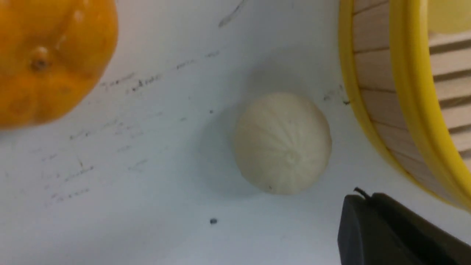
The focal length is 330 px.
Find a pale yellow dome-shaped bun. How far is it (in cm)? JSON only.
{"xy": [282, 135], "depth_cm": 16.0}
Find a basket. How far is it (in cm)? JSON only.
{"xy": [406, 64], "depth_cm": 13.2}
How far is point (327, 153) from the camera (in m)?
0.170
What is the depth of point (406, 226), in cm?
9.5
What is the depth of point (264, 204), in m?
0.199
